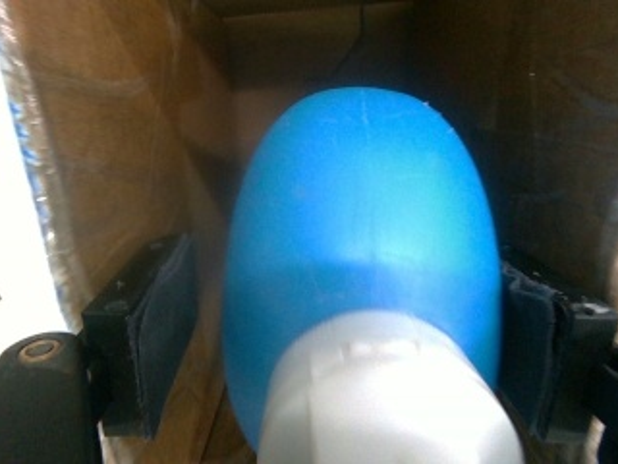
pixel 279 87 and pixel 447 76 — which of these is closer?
pixel 447 76

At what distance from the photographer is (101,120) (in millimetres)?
84

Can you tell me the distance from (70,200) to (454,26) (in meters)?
0.136

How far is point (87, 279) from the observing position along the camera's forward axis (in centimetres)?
6.8

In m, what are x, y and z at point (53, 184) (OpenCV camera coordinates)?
(-0.044, -0.008, 0.069)

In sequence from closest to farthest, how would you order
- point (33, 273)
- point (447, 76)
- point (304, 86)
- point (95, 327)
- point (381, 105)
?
point (95, 327)
point (381, 105)
point (447, 76)
point (304, 86)
point (33, 273)

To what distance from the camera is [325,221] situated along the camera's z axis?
0.074 metres

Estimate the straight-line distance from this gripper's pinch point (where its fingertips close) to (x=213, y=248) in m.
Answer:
0.062

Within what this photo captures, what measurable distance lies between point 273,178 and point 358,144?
1.7 cm

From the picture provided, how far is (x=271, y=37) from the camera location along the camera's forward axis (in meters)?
0.209

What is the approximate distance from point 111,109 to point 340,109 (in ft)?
0.161

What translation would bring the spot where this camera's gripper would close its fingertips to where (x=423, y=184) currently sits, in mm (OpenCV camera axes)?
(19, -16, -36)

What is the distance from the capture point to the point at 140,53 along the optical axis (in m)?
0.103

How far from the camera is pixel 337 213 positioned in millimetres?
74

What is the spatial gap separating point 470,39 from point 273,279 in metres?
0.108

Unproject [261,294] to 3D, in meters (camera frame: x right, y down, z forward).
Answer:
(-0.008, 0.011, 0.073)

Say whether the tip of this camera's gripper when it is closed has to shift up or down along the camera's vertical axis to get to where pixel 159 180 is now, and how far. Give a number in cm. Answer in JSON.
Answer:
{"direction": "up", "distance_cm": 2.2}

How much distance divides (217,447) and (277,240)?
10.3cm

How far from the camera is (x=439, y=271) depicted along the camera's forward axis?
0.243 ft

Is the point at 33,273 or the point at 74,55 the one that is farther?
the point at 33,273

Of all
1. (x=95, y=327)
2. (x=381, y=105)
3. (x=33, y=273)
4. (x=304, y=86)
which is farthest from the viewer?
(x=33, y=273)

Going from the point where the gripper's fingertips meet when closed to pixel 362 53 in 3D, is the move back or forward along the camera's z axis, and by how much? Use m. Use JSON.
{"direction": "forward", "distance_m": 0.098}

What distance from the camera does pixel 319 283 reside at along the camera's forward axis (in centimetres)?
7.1

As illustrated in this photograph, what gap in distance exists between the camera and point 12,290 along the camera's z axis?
268 mm

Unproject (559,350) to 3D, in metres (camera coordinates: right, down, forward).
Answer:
(0.040, 0.019, 0.069)

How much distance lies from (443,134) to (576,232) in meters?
0.030
